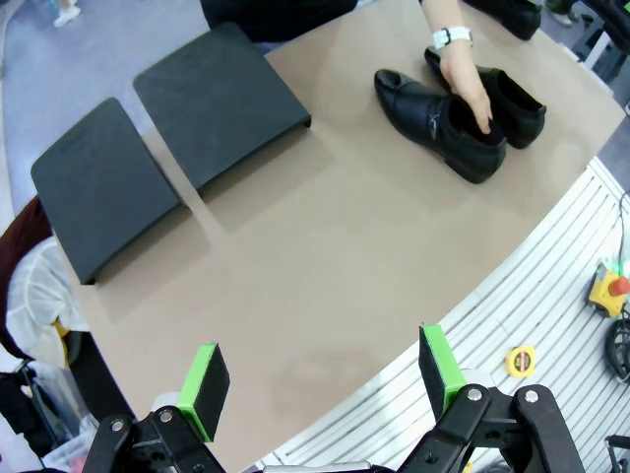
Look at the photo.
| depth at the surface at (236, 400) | 0.477 meters. |
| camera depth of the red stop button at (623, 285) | 0.514 meters. |
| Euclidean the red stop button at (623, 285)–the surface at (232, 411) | 0.745 meters. |
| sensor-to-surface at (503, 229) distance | 0.531 meters. |
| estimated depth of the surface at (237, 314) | 0.514 meters. |
